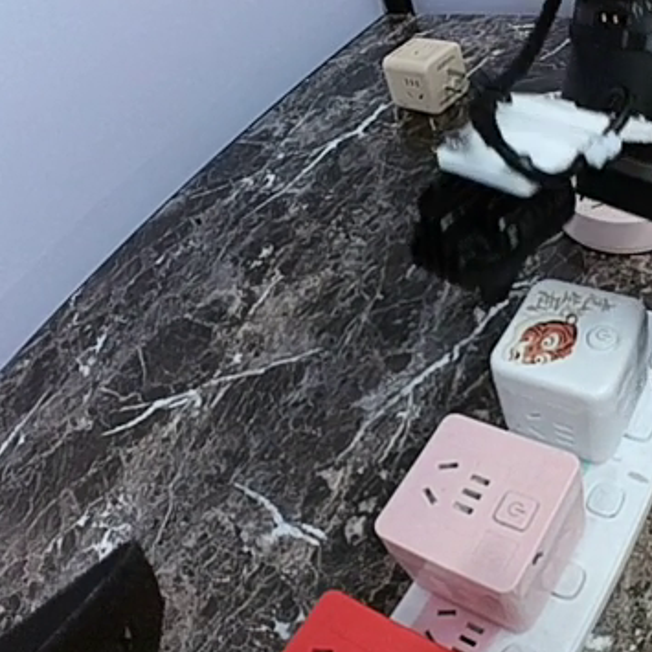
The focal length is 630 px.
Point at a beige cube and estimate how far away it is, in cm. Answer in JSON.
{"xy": [425, 70], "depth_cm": 56.3}
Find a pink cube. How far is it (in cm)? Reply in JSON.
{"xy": [482, 522], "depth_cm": 20.6}
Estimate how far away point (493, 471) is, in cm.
22.1
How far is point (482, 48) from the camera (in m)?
0.69
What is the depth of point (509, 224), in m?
0.18
